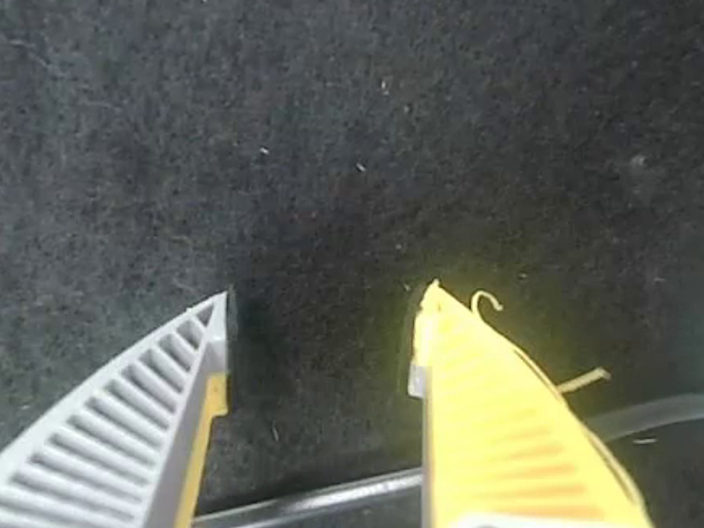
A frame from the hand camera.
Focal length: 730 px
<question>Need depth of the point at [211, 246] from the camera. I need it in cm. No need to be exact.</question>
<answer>12</answer>
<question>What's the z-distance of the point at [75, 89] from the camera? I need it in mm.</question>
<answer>114</answer>
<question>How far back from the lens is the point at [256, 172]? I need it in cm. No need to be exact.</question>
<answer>12</answer>
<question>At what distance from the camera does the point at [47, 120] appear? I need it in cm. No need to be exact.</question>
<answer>12</answer>
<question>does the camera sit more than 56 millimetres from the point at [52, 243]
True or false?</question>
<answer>True.</answer>
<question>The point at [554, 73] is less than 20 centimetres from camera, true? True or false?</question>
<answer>True.</answer>
